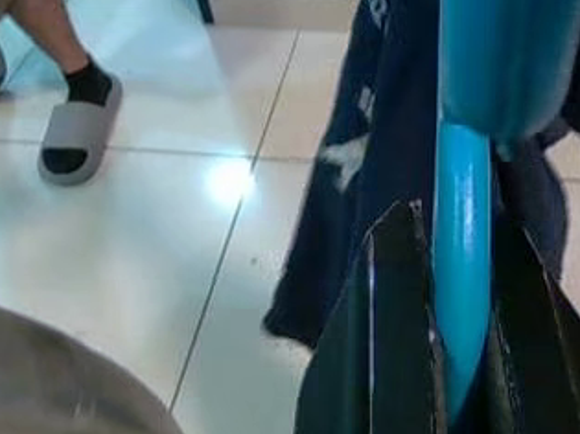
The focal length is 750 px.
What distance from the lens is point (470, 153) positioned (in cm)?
8.4

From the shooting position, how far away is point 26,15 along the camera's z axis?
114.2 cm

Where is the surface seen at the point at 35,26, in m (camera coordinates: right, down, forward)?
(-0.392, -0.299, 1.165)

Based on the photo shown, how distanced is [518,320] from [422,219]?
0.73 inches

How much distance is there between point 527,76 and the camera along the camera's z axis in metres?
0.081

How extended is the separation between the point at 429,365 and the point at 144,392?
54.3 cm

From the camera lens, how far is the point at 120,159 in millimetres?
1304

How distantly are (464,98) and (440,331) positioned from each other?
0.090 ft

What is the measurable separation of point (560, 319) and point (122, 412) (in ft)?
1.666

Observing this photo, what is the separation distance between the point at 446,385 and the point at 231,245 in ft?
3.663

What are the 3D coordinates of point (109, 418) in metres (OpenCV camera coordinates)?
(-0.119, 0.132, 0.532)

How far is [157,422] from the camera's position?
23.46 inches

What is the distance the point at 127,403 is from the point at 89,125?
0.818 m

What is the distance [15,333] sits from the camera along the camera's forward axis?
0.476m

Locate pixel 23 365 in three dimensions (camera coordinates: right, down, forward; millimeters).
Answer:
(-155, 85, 470)

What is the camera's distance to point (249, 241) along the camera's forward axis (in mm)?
1184

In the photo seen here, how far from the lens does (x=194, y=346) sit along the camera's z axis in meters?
1.077

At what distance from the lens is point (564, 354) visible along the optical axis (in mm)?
73
